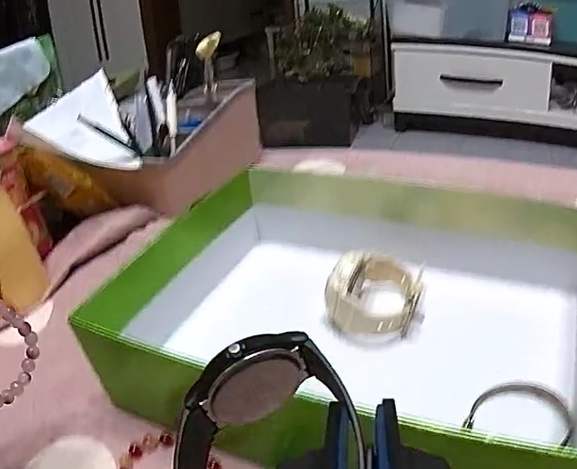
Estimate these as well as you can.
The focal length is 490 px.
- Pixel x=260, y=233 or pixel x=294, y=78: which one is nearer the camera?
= pixel x=260, y=233
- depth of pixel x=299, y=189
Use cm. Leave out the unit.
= 39.0
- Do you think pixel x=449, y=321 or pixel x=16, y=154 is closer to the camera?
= pixel x=449, y=321
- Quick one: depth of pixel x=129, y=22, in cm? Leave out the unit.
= 251.8
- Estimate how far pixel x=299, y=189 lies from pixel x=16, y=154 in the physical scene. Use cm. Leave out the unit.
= 30.7
